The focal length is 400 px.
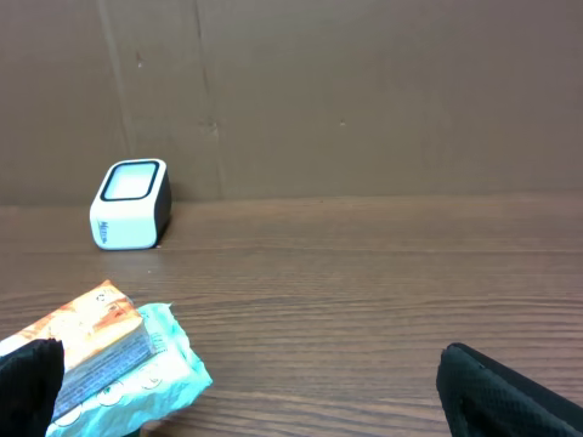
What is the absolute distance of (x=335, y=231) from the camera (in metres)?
0.529

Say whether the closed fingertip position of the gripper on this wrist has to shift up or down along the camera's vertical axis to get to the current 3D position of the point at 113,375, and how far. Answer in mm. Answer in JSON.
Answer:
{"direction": "down", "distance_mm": 43}

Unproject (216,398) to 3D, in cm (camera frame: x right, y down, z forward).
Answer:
(-5.8, 13.9, 30.0)

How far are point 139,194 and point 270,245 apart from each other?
18.7cm

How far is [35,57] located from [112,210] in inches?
11.72

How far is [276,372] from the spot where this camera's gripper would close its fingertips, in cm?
24.5

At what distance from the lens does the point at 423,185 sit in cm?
61.0

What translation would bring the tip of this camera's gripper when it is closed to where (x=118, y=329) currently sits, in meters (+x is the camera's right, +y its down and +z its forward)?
(-0.074, 0.019, 0.088)

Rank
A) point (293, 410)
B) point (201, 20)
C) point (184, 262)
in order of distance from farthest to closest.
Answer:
point (201, 20) → point (184, 262) → point (293, 410)

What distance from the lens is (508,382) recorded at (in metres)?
0.076

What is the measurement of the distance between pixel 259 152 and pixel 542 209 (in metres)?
0.395

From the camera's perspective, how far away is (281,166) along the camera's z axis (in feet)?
2.011

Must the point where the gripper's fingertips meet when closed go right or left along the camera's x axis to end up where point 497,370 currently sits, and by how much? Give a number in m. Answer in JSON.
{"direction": "right", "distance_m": 0.049}

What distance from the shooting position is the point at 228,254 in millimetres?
491

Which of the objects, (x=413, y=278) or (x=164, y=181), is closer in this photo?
(x=413, y=278)

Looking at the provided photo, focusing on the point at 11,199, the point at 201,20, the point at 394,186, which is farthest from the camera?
the point at 11,199

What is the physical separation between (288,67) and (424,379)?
1.382 feet

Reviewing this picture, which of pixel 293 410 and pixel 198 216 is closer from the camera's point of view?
pixel 293 410

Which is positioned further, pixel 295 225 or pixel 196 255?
pixel 295 225

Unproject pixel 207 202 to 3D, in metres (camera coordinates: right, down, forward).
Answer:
(-0.140, -0.027, 0.642)

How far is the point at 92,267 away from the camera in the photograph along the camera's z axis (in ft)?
1.558

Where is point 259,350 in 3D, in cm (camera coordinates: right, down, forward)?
(-2.9, 11.5, 34.5)

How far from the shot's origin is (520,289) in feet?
1.335

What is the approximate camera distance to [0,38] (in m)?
0.555

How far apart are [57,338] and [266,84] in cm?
46.2

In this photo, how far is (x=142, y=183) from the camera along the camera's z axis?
52.3cm

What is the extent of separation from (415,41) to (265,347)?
42.6 centimetres
